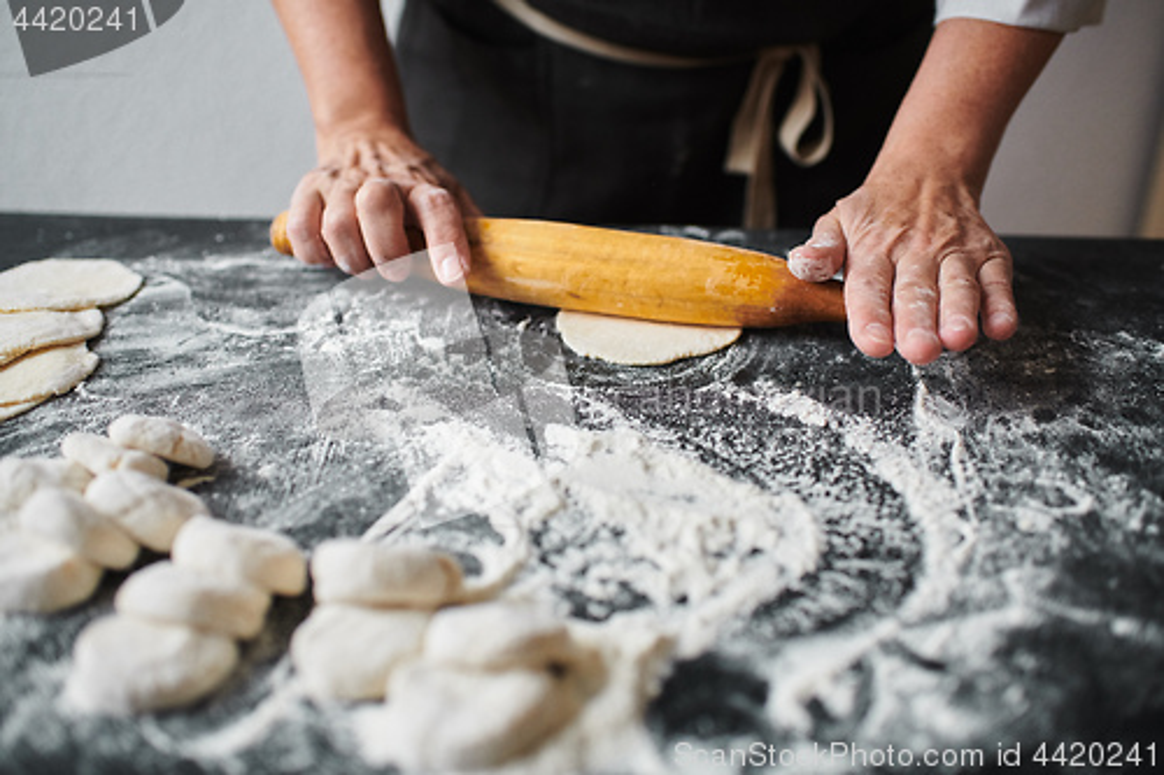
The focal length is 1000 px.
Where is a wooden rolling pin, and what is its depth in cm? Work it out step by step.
Position in the image: (634, 273)
Edge pixels: (271, 226), (843, 301)
Span in the image = √((843 - 271)² + (301 - 226)²) = 577 px
Physical span ≈ 34.5 cm
Distance = focal length · physical span / span in the image = 1000 · 34.5 / 577 = 59.8 cm
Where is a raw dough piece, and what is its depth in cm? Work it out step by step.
Position in the image: (471, 715)
Edge pixels: (385, 724), (578, 704)
Span in the image = √((578 - 385)² + (724 - 704)²) = 194 px
Physical span ≈ 6.9 cm
Distance = focal length · physical span / span in the image = 1000 · 6.9 / 194 = 35.6 cm
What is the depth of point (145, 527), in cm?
42.0
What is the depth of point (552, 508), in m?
0.460
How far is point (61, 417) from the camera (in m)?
0.523
